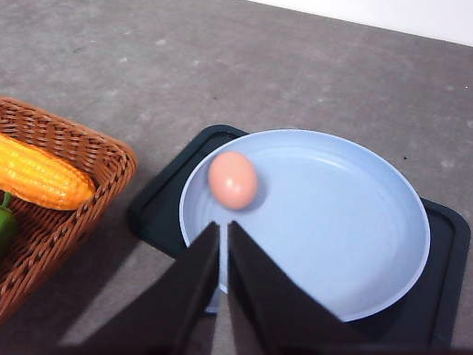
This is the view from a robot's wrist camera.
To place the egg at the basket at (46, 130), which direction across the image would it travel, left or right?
left
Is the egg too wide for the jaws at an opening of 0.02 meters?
yes
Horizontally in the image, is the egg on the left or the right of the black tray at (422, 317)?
left
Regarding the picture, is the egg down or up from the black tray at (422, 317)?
up
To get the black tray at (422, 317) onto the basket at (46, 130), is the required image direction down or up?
up
